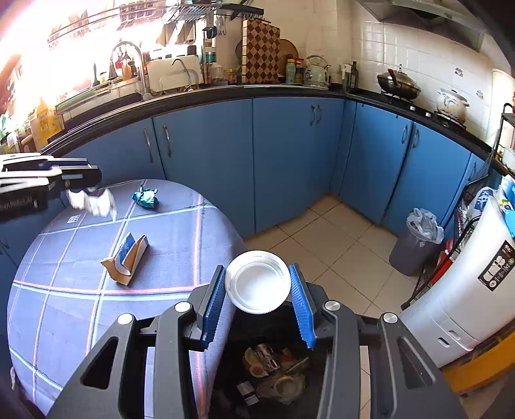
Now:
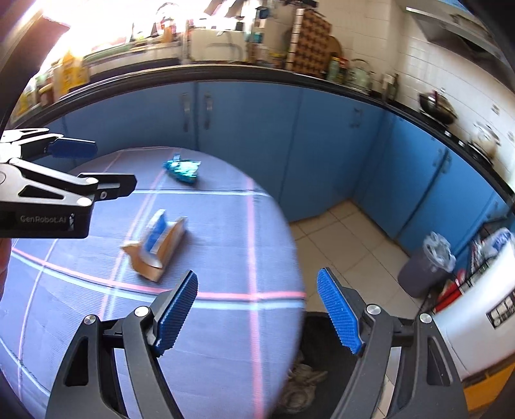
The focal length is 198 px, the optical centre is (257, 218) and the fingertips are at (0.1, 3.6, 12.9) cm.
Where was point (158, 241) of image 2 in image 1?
[127, 256]
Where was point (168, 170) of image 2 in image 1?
[136, 200]
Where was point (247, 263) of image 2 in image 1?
[192, 263]
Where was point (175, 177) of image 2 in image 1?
[141, 205]
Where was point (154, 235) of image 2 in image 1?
[124, 251]
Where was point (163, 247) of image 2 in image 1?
[131, 259]
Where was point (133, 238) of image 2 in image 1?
[112, 256]
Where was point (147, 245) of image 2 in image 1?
[120, 259]
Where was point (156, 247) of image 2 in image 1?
[125, 260]
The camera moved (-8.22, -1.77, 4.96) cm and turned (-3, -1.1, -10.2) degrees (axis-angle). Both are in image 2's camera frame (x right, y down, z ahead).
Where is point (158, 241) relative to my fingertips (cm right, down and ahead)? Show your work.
In image 1: (127, 256)
Lens distortion: too large to triangulate
Estimated depth ≈ 19.3 cm
Right of the camera ≈ -10.6 cm
Down from the camera ≈ 2.5 cm
From the fingertips = (right, down, depth) - fingertips = (-10.6, 2.5, 19.3) - (0.1, 3.6, 12.9) = (-10.7, -1.1, 6.4) cm
Between the fingers? no
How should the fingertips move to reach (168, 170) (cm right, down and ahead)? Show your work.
In image 1: (136, 200)
Lens distortion: too large to triangulate
Estimated depth ≈ 31.2 cm
Right of the camera ≈ -15.4 cm
Down from the camera ≈ -8.4 cm
From the fingertips = (right, down, depth) - fingertips = (-15.4, -8.4, 31.2) - (0.1, 3.6, 12.9) = (-15.5, -12.0, 18.3) cm
Between the fingers? no
